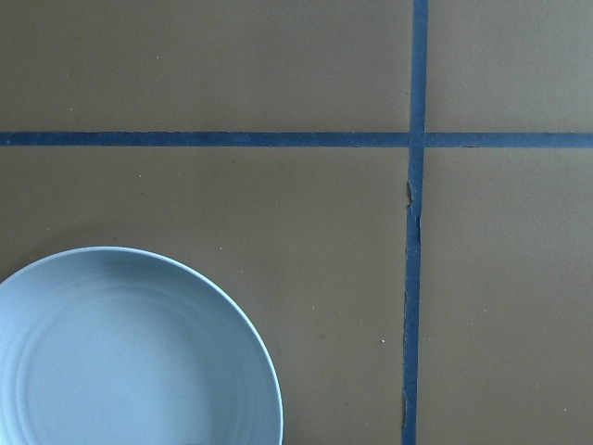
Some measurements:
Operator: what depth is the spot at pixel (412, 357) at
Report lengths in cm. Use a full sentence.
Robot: From the lens, the spot at pixel (412, 357) is about 30.5 cm away.
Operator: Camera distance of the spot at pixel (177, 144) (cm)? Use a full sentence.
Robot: The camera sees the spot at pixel (177, 144) at a depth of 30.1 cm.
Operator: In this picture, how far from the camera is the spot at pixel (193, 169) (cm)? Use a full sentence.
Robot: The camera sees the spot at pixel (193, 169) at a depth of 30.2 cm.
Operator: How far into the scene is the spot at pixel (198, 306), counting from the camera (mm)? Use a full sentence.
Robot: Relative to the camera, the spot at pixel (198, 306) sits at a depth of 298 mm.
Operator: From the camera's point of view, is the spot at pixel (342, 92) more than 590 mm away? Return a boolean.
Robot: False
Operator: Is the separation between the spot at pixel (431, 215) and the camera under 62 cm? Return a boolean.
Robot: True
